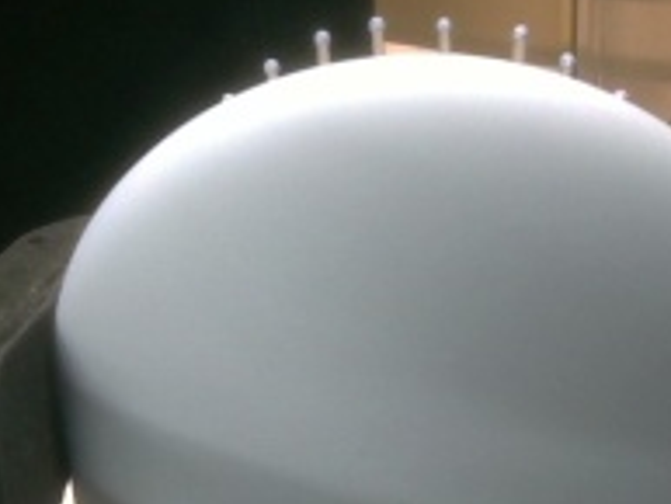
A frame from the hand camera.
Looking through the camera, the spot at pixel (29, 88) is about 1.24 m away.
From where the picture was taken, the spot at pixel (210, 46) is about 1.44 m away.
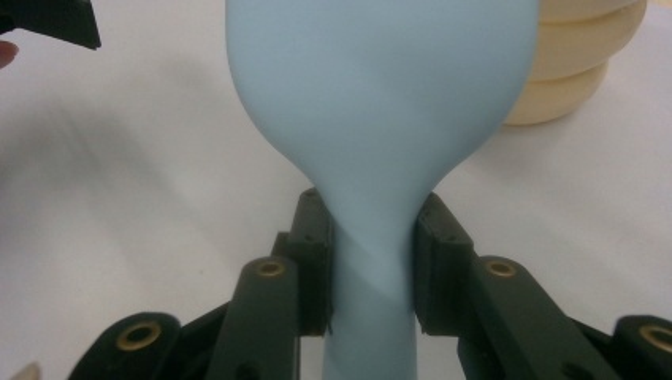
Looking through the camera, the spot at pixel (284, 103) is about 0.07 m away.
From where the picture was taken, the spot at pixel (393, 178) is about 0.08 m away.
